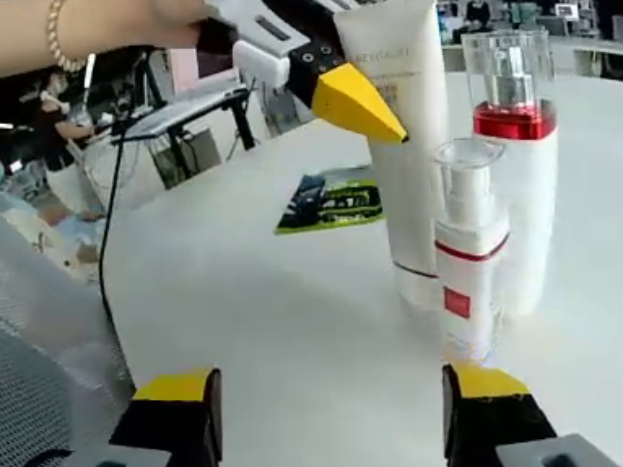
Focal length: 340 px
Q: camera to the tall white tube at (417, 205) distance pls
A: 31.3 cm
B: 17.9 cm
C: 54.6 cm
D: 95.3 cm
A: B: 17.9 cm
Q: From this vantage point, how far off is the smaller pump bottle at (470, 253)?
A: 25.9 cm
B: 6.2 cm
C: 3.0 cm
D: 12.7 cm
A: D: 12.7 cm
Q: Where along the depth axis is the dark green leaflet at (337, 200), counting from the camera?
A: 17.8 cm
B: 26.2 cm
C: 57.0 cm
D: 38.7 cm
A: D: 38.7 cm
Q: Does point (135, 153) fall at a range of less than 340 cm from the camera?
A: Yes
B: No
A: A: Yes
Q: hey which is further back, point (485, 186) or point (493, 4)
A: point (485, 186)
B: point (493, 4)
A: B: point (493, 4)
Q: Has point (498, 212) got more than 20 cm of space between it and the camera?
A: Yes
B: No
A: B: No
